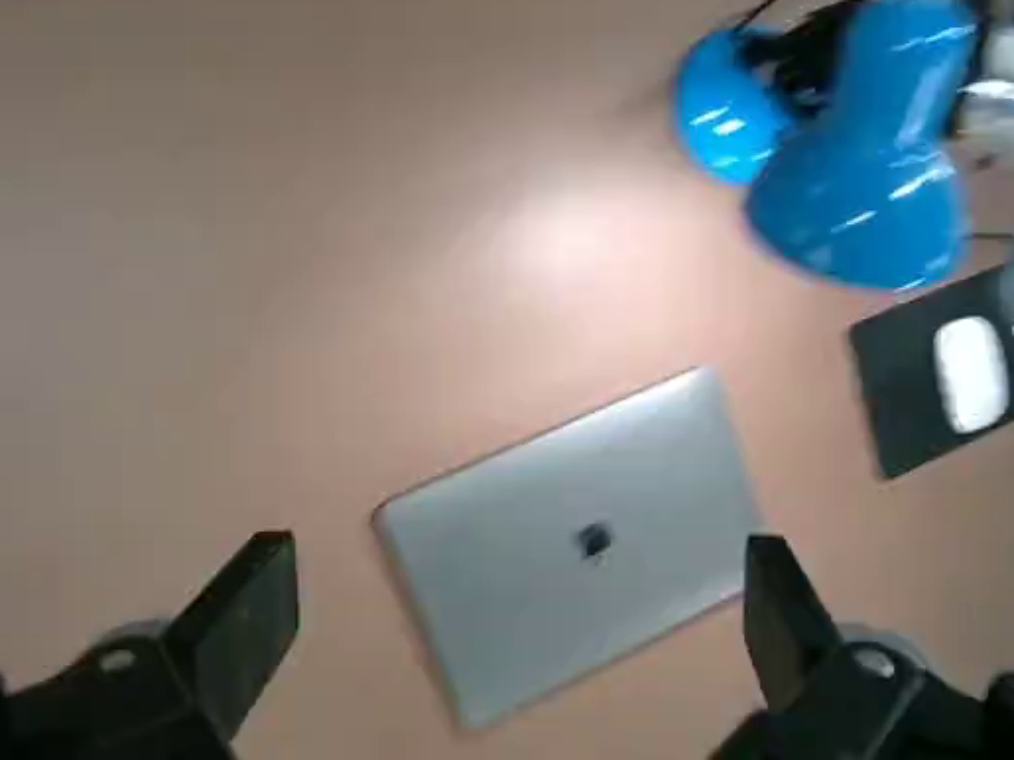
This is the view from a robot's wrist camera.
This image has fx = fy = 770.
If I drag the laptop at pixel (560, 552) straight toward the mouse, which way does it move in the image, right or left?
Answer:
right
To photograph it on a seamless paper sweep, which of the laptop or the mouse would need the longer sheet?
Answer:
the laptop
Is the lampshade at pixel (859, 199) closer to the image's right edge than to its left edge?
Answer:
yes
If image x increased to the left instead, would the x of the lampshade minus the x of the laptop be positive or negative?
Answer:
negative
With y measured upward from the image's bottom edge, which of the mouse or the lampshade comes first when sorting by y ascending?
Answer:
the mouse
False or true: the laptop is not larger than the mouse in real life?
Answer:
false
